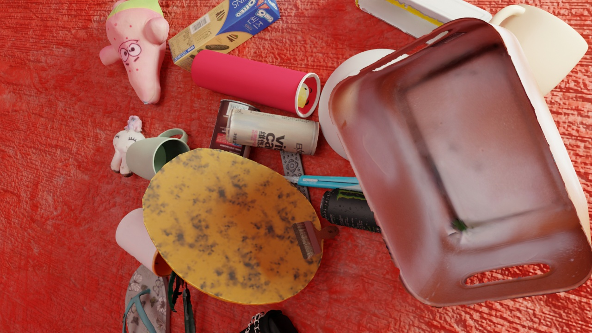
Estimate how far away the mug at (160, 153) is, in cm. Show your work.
Edges: (130, 170), (183, 130)
Physical size ~ 12.1 cm
Size in the image = sqrt((183 - 130)**2 + (170 - 130)**2) = 66 px
Focal length ~ 420 px
Depth = focal length * physical size / size in the image = 420 * 12.1 / 66 = 77.0 cm
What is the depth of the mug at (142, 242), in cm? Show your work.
Edges: (132, 210), (163, 276)
Physical size ~ 12.6 cm
Size in the image = sqrt((163 - 132)**2 + (276 - 210)**2) = 73 px
Depth = focal length * physical size / size in the image = 420 * 12.6 / 73 = 72.5 cm
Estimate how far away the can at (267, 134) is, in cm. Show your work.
Edges: (226, 124), (318, 138)
Physical size ~ 14.1 cm
Size in the image = sqrt((318 - 226)**2 + (138 - 124)**2) = 93 px
Depth = focal length * physical size / size in the image = 420 * 14.1 / 93 = 63.7 cm
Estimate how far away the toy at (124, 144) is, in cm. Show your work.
Edges: (137, 115), (116, 173)
Physical size ~ 11.9 cm
Size in the image = sqrt((137 - 116)**2 + (173 - 115)**2) = 62 px
Depth = focal length * physical size / size in the image = 420 * 11.9 / 62 = 80.6 cm
